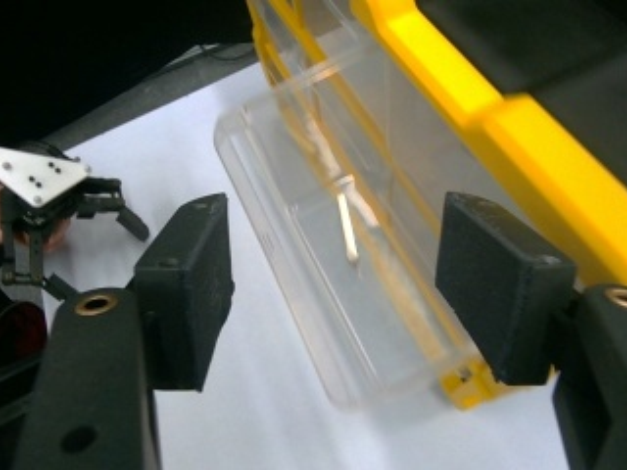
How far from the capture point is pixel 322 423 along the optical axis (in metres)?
0.384

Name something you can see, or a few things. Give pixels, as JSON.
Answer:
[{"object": "clear drawer", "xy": [312, 177]}]

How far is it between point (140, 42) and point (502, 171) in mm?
1424

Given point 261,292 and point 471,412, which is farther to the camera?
point 261,292

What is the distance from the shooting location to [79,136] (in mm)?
1406

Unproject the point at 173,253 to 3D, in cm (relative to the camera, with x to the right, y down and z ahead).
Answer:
(-2.6, 0.4, 8.0)

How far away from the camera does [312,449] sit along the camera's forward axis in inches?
14.82

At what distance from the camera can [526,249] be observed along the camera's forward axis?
0.262ft

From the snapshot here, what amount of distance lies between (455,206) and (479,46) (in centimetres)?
7.5

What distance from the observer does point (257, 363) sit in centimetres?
41.6

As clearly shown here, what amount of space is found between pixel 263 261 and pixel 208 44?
1.198m

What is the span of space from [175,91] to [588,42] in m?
1.470

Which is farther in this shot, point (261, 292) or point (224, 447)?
point (261, 292)

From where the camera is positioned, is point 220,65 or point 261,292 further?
point 220,65

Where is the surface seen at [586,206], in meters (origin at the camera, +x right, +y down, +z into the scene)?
(0.069, -0.007, 0.109)

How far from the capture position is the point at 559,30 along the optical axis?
143 mm

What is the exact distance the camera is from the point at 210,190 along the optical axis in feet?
1.683

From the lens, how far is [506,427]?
36.2 cm
